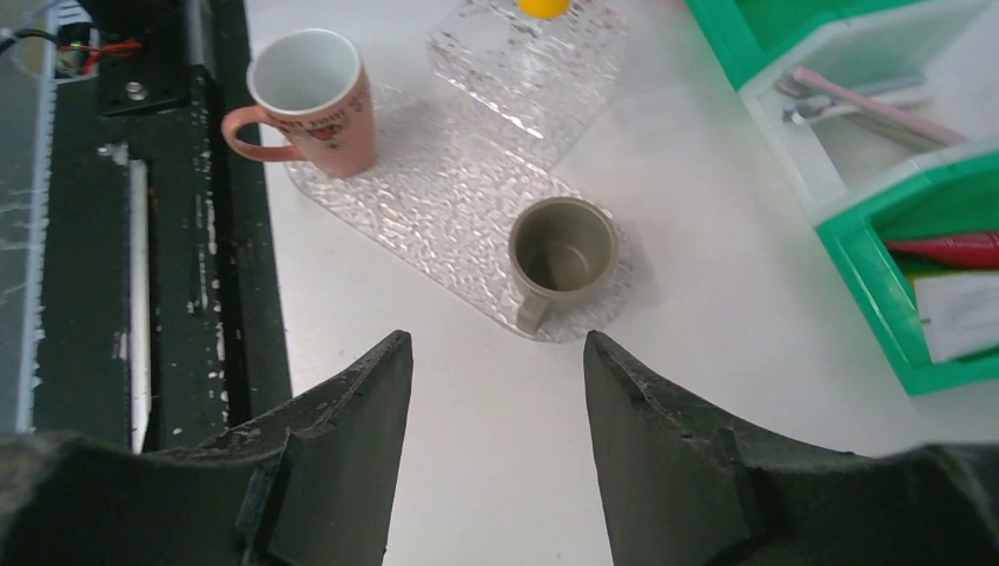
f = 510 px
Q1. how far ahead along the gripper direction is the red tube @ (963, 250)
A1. 13.8 cm

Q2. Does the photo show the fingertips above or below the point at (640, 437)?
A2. above

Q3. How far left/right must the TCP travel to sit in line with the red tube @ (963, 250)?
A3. 29.8 cm right

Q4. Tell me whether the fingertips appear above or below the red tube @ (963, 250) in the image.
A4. below

